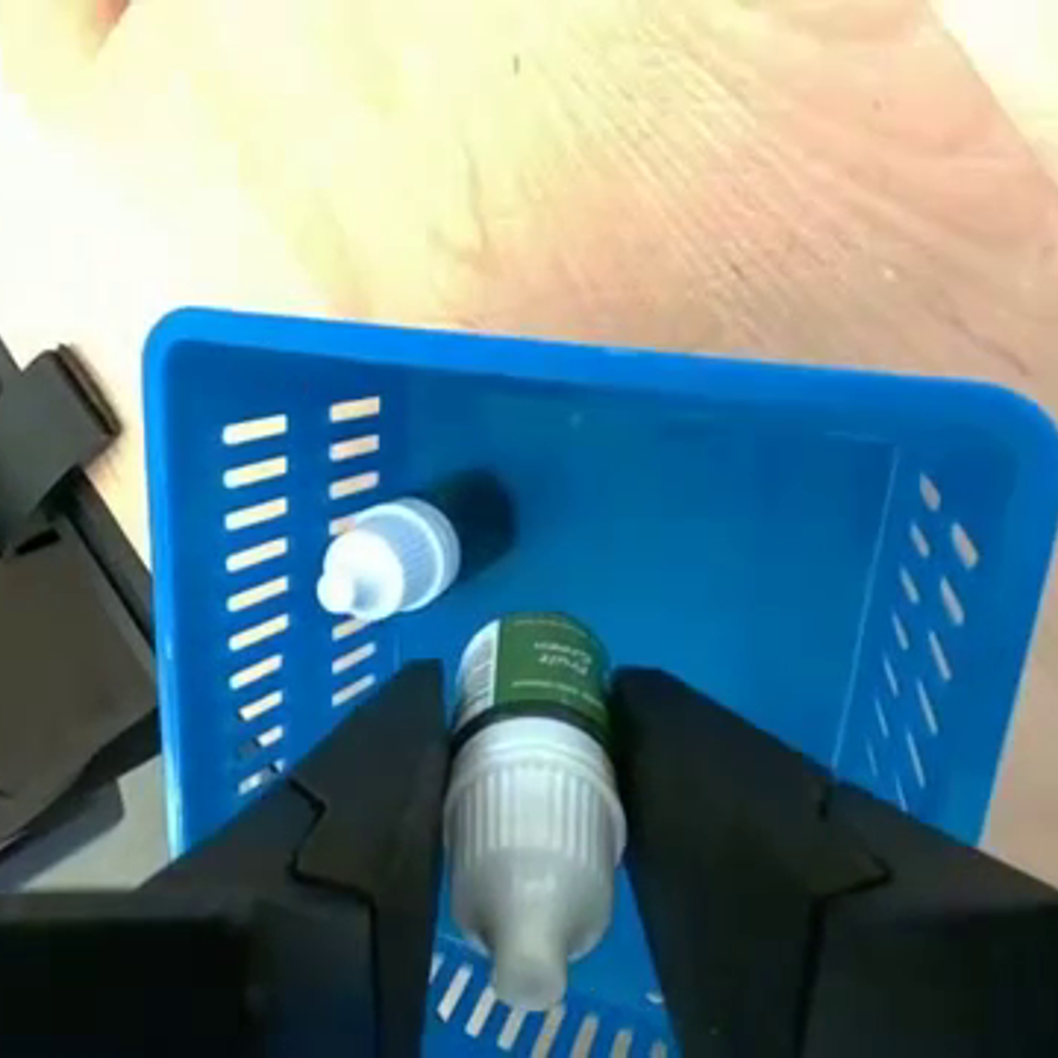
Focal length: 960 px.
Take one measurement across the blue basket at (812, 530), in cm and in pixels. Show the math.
True size ≈ 11.3 cm
Edge pixels: (156, 582), (1043, 572)
Apparent size = √((1043 − 156)² + (582 − 572)²) = 887 px
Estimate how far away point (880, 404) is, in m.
0.093
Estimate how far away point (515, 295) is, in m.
0.168
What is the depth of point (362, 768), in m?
0.076
